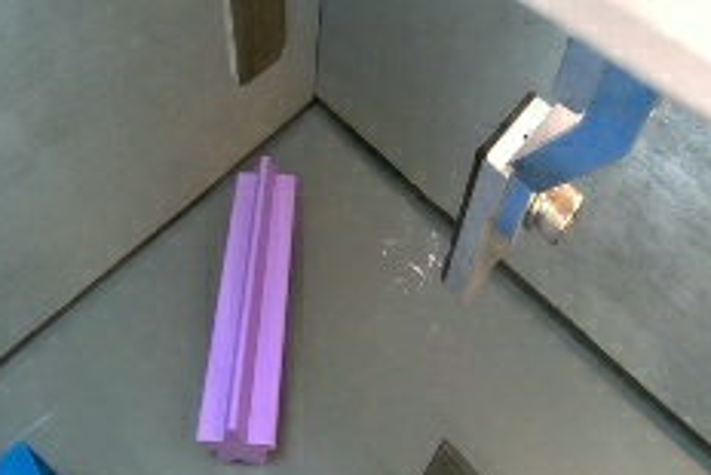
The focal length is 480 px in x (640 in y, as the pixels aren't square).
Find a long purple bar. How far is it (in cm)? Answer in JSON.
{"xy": [240, 415], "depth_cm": 25.4}
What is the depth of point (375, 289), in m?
0.335
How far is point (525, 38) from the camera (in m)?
0.329
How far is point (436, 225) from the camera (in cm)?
36.1
